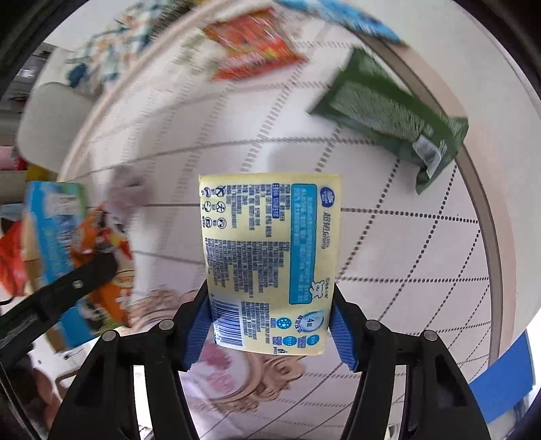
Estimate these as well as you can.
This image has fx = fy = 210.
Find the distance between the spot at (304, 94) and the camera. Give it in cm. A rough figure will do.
15 centimetres

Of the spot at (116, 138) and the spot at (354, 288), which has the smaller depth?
the spot at (354, 288)

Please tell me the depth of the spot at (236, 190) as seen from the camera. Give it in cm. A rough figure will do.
8 centimetres

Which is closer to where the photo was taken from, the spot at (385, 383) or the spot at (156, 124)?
the spot at (385, 383)

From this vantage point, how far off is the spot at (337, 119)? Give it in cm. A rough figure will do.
14 centimetres

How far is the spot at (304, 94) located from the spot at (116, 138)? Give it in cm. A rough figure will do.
25 centimetres

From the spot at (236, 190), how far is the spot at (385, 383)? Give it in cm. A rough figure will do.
9 centimetres

